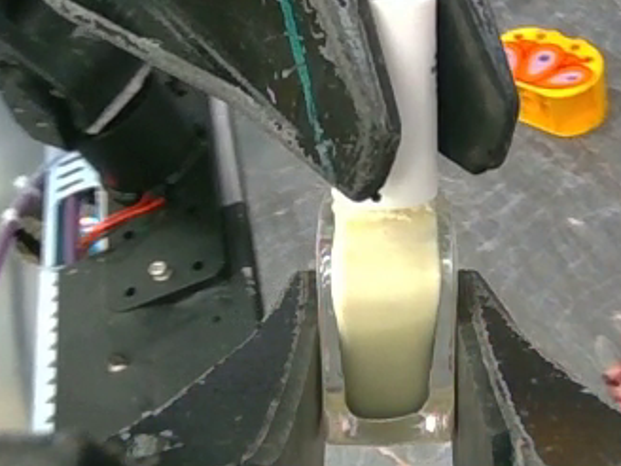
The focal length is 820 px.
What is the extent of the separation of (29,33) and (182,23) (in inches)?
10.86

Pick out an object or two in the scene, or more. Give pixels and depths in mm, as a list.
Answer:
- bottle (385, 351): 117 mm

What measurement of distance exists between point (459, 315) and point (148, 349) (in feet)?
1.105

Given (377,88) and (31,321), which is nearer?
(377,88)

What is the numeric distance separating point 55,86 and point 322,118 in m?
0.310

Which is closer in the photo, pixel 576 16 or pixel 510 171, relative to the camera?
pixel 510 171

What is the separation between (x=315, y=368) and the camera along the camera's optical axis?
0.368 ft

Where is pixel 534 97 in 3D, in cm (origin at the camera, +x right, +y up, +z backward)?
(11.5, 6.9, -40.5)

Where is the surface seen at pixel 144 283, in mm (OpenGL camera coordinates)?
(-88, -26, -456)

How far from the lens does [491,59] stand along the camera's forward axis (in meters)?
0.114

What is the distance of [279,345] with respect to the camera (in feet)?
0.361

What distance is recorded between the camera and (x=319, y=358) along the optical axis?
120 millimetres

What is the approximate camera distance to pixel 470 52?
0.115 metres

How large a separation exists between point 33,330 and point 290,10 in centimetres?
40.6

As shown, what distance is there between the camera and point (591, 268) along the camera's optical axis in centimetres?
36.7

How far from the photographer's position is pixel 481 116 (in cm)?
11.7

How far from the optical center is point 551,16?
0.464 metres
